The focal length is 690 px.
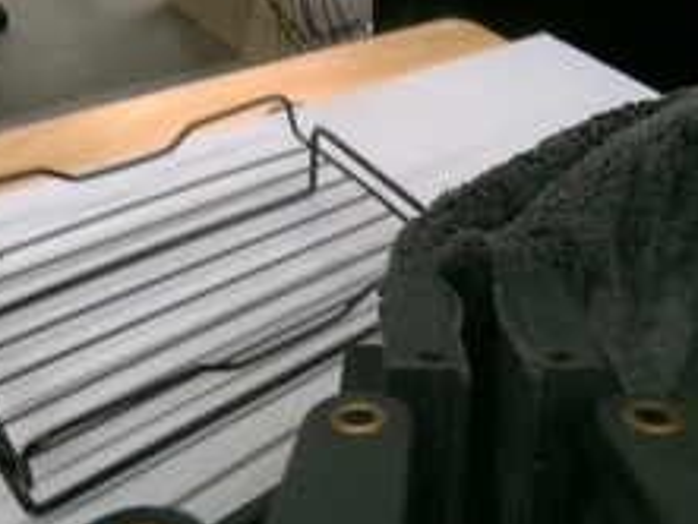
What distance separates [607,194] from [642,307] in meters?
0.030

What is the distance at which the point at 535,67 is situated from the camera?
55.6 cm

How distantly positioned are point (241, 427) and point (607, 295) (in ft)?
0.612

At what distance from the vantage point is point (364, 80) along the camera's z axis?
1.785 ft

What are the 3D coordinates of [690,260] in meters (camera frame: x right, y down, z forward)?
(0.078, 0.000, 0.152)

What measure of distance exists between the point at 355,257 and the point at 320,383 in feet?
0.288

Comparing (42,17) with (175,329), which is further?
(42,17)

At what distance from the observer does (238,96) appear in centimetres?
51.5

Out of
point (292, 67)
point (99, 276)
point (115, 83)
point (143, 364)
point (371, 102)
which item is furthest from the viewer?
point (115, 83)

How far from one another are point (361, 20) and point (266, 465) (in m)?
1.879

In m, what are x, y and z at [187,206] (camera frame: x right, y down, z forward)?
(-0.089, -0.031, 0.390)

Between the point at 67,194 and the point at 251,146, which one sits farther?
the point at 251,146

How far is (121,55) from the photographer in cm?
180.4

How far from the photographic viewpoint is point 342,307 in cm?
33.7

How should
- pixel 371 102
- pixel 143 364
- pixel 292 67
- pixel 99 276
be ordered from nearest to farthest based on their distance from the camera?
pixel 143 364 < pixel 99 276 < pixel 371 102 < pixel 292 67

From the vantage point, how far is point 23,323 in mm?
319

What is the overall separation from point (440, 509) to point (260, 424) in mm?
213

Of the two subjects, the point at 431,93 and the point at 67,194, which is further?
the point at 431,93

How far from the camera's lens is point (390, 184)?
36.3 cm

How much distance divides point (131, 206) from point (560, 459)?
0.347 meters

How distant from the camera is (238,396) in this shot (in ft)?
0.965

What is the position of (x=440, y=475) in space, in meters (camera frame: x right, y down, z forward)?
(0.011, 0.025, 0.080)

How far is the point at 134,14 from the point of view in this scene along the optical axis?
6.531 feet
